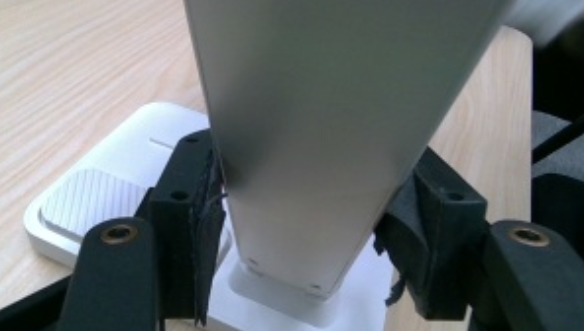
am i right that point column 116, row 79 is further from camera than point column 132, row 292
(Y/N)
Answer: Y
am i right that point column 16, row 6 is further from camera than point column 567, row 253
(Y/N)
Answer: Y
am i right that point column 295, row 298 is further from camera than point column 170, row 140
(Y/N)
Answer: N
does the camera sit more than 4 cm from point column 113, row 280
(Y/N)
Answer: Y
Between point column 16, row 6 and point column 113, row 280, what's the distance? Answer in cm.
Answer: 40.9 cm
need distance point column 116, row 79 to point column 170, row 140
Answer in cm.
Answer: 9.9 cm
